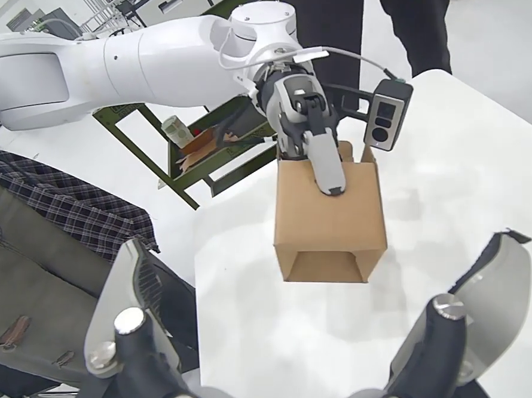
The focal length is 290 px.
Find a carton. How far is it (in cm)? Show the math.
Position in the image: (326, 238)
Opposite edges: (276, 212), (382, 212)
Span in pixels = 382 - 276 = 106 px
Real span ≈ 8.1 cm
Depth = focal length * real span / span in pixels = 290 * 8.1 / 106 = 22.2 cm
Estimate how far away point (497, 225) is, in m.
0.35
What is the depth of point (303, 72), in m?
0.27
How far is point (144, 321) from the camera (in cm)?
7.9
